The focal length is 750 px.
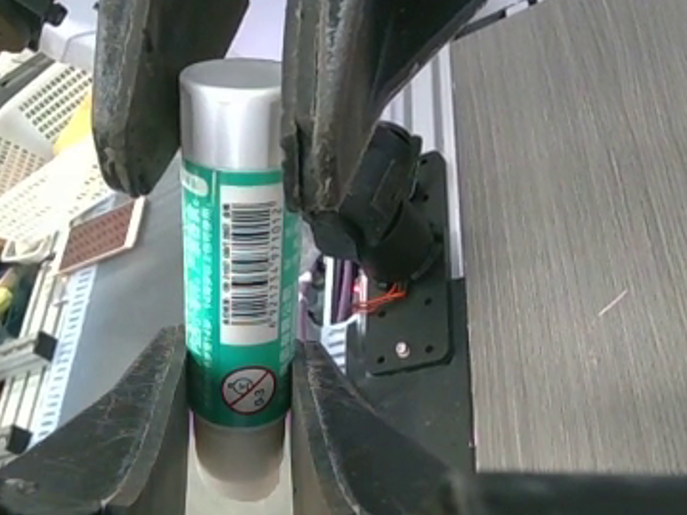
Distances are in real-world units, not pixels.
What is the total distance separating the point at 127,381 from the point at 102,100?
0.04 metres

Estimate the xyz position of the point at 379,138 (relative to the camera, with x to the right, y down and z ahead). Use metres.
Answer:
(0.023, -0.081, 0.519)

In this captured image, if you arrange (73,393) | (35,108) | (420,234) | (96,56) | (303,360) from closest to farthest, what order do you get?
(96,56)
(303,360)
(420,234)
(73,393)
(35,108)

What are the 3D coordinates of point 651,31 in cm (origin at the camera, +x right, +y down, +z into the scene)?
(23.5, -17.4, 60.5)

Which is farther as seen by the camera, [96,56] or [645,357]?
[645,357]

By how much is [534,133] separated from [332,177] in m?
0.55

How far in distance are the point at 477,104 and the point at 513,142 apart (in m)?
0.06

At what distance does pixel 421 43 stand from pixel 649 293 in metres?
0.41

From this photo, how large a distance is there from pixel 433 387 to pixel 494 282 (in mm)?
90

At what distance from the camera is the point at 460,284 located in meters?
0.58

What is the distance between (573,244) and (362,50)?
1.531 ft

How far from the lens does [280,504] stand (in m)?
0.56

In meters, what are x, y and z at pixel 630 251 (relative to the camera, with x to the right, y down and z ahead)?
(0.188, -0.004, 0.521)

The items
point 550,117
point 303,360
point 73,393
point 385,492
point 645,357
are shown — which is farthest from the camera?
point 73,393

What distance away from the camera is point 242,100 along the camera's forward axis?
10.2 centimetres

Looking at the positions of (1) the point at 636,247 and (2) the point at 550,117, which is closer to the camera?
(1) the point at 636,247

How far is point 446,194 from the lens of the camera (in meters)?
0.63

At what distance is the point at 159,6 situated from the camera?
0.10 m

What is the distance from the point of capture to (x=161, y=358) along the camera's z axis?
123 millimetres

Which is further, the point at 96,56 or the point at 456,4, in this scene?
the point at 456,4

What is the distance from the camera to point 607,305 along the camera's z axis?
509mm

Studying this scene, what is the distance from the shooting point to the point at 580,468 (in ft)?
1.52

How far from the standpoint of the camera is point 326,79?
9.2cm
